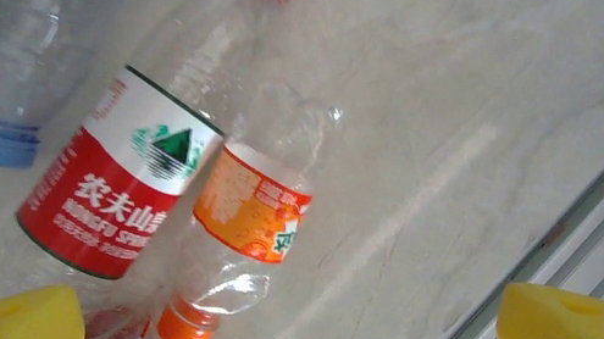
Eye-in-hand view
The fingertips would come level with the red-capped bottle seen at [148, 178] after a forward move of 12.3 cm.
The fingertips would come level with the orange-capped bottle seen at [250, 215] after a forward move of 12.5 cm.
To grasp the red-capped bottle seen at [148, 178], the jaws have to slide left.
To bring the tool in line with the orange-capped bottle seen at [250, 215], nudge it left.
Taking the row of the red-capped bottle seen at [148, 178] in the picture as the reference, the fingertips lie below it.
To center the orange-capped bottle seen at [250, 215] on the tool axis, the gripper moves 1.8 cm to the left and 6.8 cm down.
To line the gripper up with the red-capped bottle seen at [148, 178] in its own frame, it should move 6.5 cm to the left and 4.6 cm down.
